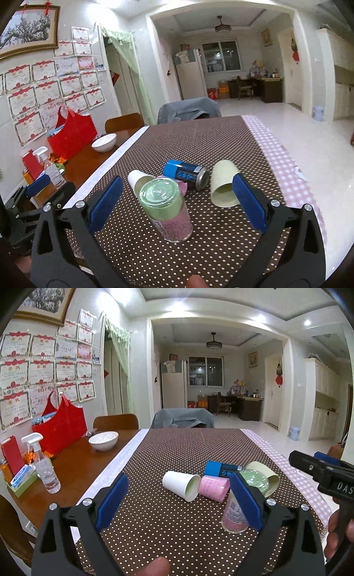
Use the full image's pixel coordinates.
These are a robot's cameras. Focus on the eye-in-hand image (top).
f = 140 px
which is deeper the dotted tablecloth at (199, 144) or the blue can at (185, 174)
Tell me briefly. The dotted tablecloth.
depth check: the white paper cup at (138, 177) vs the cream cup at (224, 182), which is farther
Answer in a sentence. It's the white paper cup.
What is the depth value of the spot at (156, 116)? I need it in cm. Tell me briefly. Depth: 261.6 cm.
Give me the depth of the spot at (248, 72). I need it in cm. Tell me briefly. 413.2 cm from the camera.
